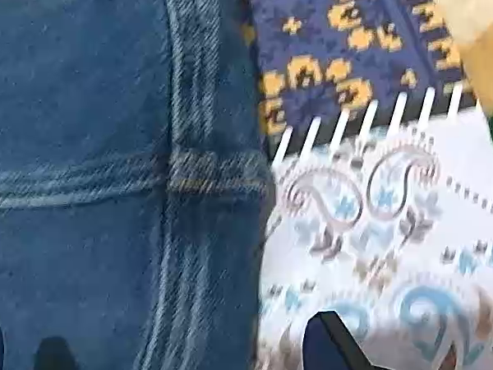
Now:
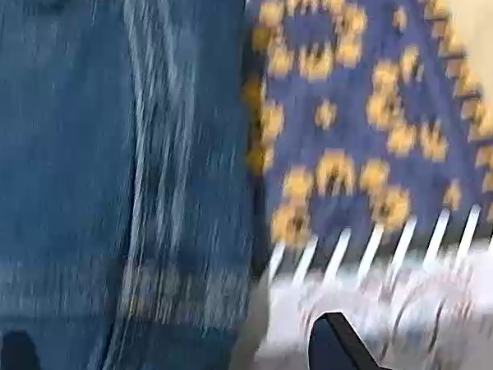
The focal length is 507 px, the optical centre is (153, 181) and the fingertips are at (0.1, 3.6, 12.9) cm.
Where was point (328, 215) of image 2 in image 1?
[300, 105]
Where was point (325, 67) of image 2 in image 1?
out of view
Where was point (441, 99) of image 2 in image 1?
[393, 4]
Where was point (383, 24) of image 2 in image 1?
out of view
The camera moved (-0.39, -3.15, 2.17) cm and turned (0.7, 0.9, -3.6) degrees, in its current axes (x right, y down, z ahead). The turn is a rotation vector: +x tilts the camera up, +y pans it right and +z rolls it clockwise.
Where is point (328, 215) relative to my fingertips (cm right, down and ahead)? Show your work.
Match in image 1: (300, 105)
Lens distortion: small
With the camera's turn undone = (300, 105) rotated by (-0.7, -0.9, 3.6) degrees = (295, 121)
Disparity in y = 121 - 215 = -94 px
Pixels from centre = 121 - 181 = -60 px
Depth = (focal length × move down - pixels from centre × move ahead) / disparity = (507 × (-3.15) - (-60) × 2.17) / (-94) = (-1597.05 - (-130.2)) / (-94) = -1466.85 / (-94) = 15.6 cm
Right of the camera ≈ 5.6 cm
Down from the camera ≈ 1.1 cm
Offset = (right, down, depth) - fingertips = (5.6, 1.1, 15.6) - (0.1, 3.6, 12.9) = (5.5, -2.5, 2.7) cm
Would the fingertips close on that exact spot? no
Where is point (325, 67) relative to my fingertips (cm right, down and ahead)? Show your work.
Match in image 1: out of view, so can't triangulate
Estimated depth ≈ 16.6 cm
Right of the camera ≈ 6.0 cm
Down from the camera ≈ -4.0 cm
Offset = (right, down, depth) - fingertips = (6.0, -4.0, 16.6) - (0.1, 3.6, 12.9) = (5.9, -7.6, 3.7) cm
Would the fingertips close on that exact spot? no
